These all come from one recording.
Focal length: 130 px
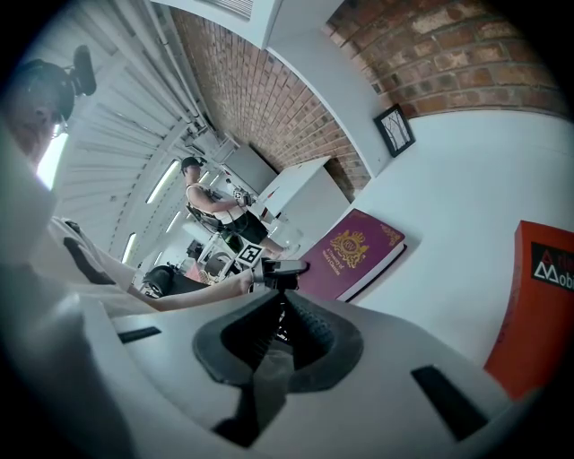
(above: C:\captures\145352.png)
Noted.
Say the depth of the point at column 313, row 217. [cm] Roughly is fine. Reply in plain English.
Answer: The distance from the camera to the point at column 313, row 217 is 103 centimetres.
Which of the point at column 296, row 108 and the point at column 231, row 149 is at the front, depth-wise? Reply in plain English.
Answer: Of the point at column 231, row 149 and the point at column 296, row 108, the one nearer the lens is the point at column 296, row 108.
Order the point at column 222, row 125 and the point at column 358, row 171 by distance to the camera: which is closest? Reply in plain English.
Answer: For the point at column 222, row 125 versus the point at column 358, row 171, closer to the camera is the point at column 358, row 171.
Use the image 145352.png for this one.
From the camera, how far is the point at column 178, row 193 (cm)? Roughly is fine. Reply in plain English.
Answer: The scene depth at the point at column 178, row 193 is 286 centimetres.
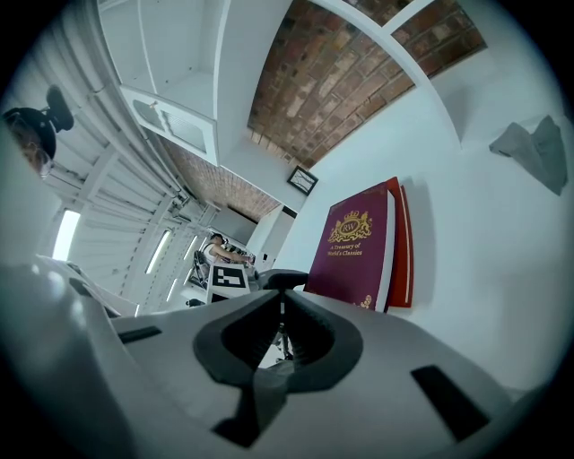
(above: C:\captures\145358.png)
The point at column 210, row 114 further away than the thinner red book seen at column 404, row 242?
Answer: yes
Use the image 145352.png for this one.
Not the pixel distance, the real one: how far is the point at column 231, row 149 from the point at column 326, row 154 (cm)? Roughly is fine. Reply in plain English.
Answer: Between the point at column 231, row 149 and the point at column 326, row 154, the distance is 257 centimetres.
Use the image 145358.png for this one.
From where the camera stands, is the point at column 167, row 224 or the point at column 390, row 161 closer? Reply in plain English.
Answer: Comparing how far the point at column 167, row 224 and the point at column 390, row 161 are from the camera, the nearer is the point at column 390, row 161.
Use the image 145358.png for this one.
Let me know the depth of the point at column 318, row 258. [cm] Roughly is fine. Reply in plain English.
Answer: The z-distance from the camera to the point at column 318, row 258 is 26 centimetres.
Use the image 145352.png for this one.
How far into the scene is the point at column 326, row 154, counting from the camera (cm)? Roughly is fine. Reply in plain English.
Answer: The point at column 326, row 154 lies at roughly 96 centimetres from the camera.
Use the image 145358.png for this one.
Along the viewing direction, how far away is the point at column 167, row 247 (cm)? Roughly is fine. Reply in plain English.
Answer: In camera coordinates, the point at column 167, row 247 has a depth of 333 centimetres.
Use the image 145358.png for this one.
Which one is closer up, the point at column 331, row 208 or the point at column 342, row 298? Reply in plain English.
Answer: Of the point at column 331, row 208 and the point at column 342, row 298, the one in front from the camera's view is the point at column 342, row 298.
